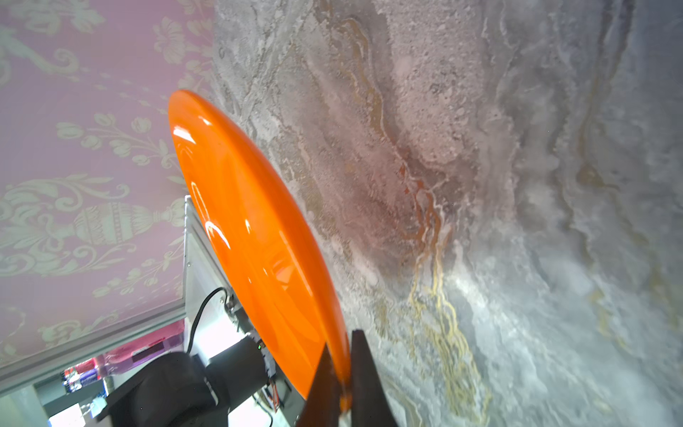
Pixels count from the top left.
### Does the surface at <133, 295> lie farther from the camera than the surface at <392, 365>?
yes

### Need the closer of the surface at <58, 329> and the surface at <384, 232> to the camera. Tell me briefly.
It's the surface at <384, 232>.

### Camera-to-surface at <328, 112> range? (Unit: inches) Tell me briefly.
Depth: 7.7 in.

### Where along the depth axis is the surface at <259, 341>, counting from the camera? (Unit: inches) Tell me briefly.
About 12.9 in.

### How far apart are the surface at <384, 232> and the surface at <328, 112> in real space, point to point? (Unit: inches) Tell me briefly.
Straight line: 4.0 in.

